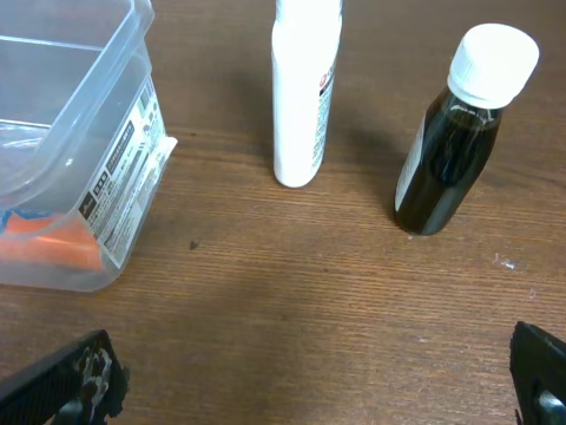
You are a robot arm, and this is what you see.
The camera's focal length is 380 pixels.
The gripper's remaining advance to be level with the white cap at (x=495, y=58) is 0.089 m.
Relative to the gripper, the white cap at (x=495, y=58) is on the right.
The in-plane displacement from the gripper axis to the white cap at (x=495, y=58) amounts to 0.077 m to the right and 0.064 m up.
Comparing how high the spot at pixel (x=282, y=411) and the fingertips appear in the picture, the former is lower.
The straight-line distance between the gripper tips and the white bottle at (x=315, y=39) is 0.132 m.
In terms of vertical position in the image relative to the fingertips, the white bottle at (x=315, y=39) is further up.
